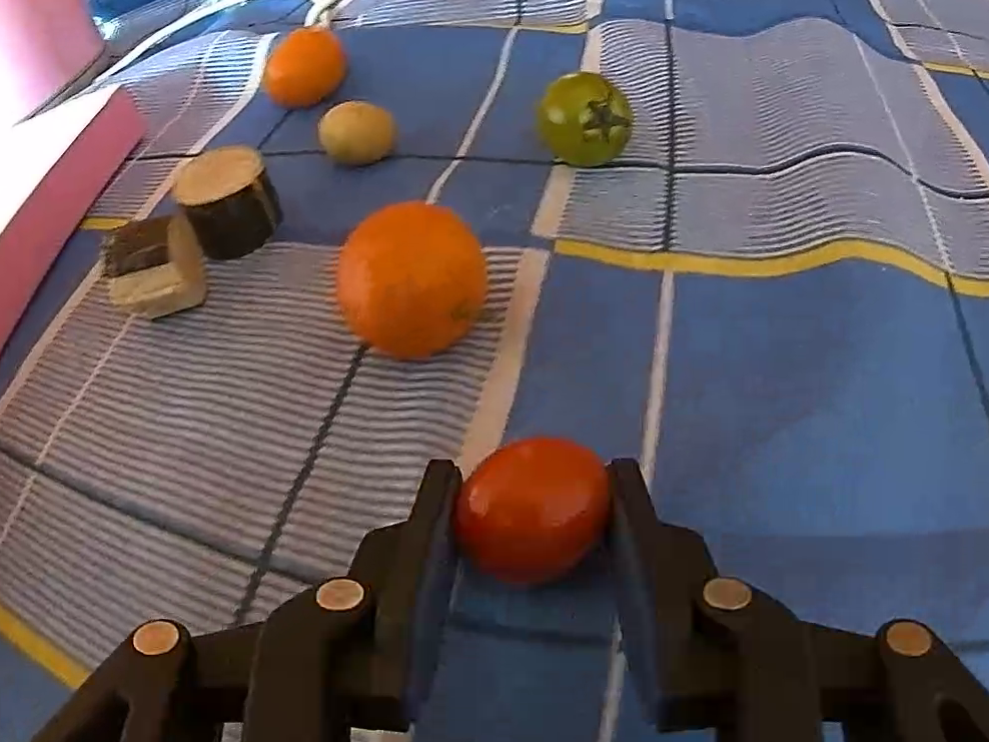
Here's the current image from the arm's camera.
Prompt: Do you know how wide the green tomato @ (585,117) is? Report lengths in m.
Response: 0.033 meters

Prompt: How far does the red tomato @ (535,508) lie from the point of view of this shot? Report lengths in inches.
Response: 4.0 inches

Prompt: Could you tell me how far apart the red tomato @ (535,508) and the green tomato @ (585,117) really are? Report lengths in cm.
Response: 13.4 centimeters

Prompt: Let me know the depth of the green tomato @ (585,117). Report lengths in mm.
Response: 193 millimeters

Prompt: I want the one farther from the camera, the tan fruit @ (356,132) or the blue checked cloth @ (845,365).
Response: The tan fruit

